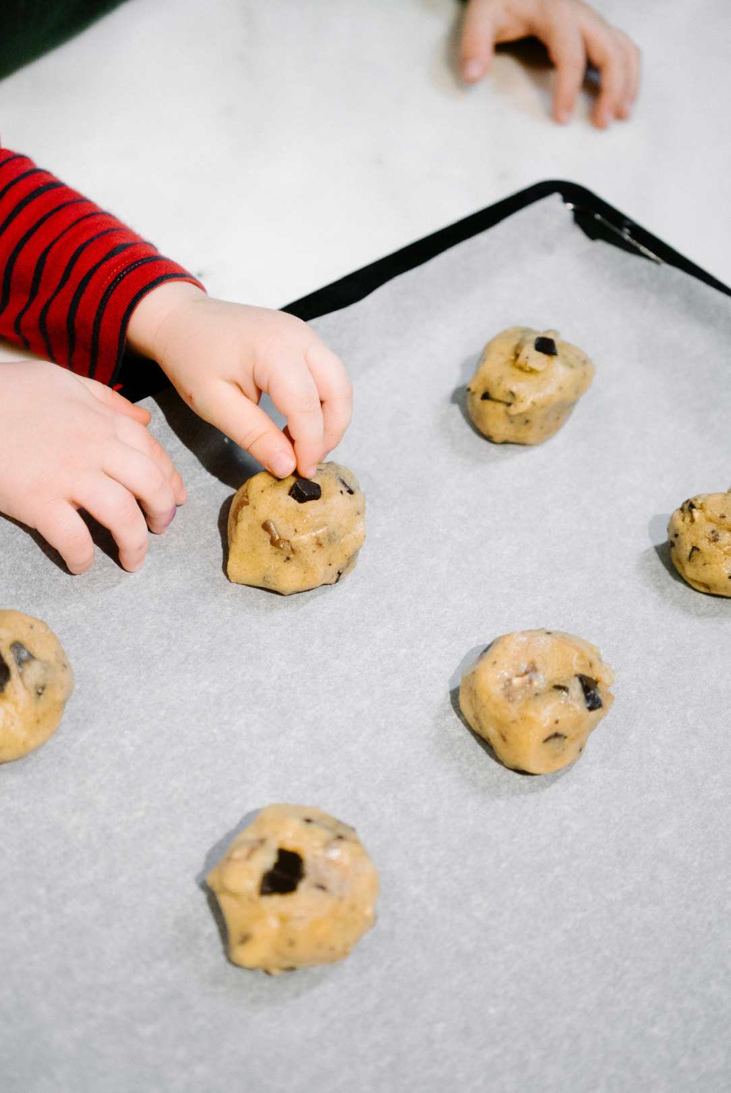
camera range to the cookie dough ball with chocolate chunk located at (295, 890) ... 12 inches
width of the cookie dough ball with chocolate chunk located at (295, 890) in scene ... 2 inches
